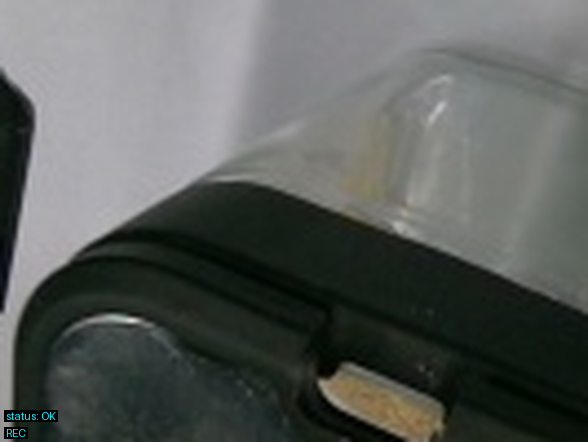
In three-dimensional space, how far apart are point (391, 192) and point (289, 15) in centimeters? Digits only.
6.8
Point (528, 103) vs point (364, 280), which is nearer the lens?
point (364, 280)
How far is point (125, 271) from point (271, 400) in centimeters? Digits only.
1.8
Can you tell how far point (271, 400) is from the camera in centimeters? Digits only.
9.1
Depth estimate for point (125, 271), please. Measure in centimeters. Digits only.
9.4
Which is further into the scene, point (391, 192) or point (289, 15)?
point (289, 15)
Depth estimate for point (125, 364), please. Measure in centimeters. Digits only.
9.8
